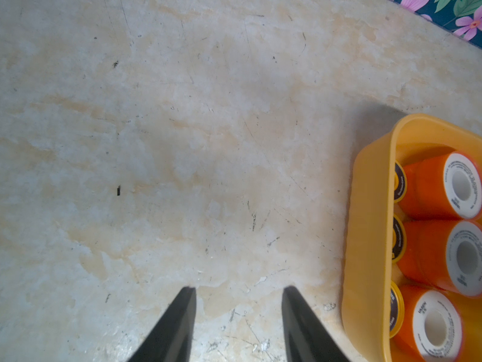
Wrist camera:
(1) Compared with the jaws, is the orange-rimmed roll at pixel (447, 191) on the left or the right?
Solution: To bring the tool in line with the orange-rimmed roll at pixel (447, 191), nudge it right.
(2) How far must you still advance to be level with the orange-rimmed roll at pixel (447, 191)?
Solution: In the pointing direction, the distance still to close between the jaws and the orange-rimmed roll at pixel (447, 191) is 0.122 m.
